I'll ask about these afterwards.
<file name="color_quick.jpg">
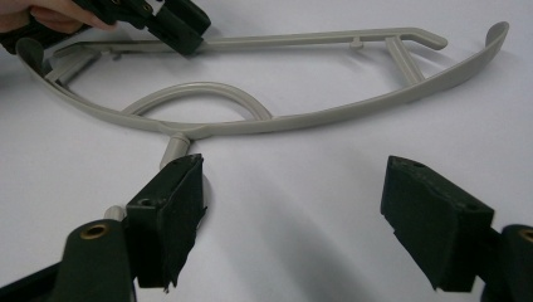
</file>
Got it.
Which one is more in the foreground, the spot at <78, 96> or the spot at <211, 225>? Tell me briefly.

That's the spot at <211, 225>.

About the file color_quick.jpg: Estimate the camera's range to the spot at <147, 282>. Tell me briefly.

Close to 6.9 cm.

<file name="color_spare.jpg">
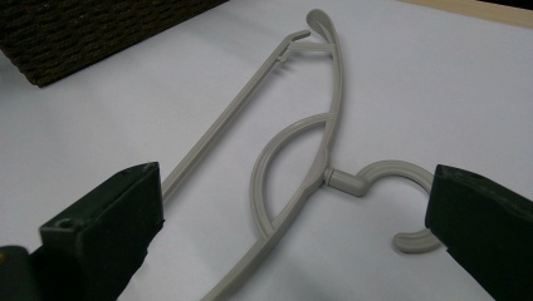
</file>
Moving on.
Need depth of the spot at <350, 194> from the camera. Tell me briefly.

Somewhere near 19.3 cm.

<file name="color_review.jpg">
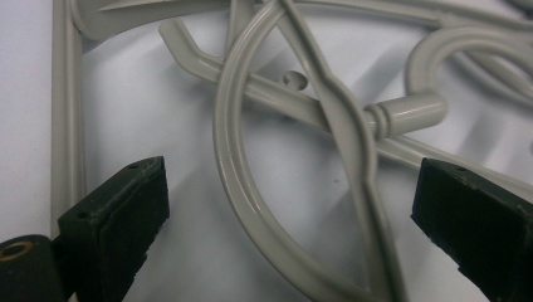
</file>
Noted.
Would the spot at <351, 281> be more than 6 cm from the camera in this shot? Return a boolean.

True

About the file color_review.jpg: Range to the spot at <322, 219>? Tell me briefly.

Estimated at 10.9 cm.

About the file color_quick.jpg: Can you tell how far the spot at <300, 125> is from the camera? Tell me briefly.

The camera is 18.6 cm from the spot at <300, 125>.

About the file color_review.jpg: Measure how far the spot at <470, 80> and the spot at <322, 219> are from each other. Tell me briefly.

It comes to 11.2 cm.

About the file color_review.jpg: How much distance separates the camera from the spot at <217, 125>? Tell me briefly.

Roughly 11.1 cm from the viewpoint.

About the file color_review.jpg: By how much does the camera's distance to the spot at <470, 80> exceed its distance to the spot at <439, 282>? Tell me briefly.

It's 3.9 cm farther away.

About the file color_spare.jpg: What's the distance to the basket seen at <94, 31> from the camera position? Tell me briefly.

It's roughly 34.0 cm from the lens.

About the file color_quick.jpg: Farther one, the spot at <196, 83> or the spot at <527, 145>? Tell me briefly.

The spot at <196, 83>.

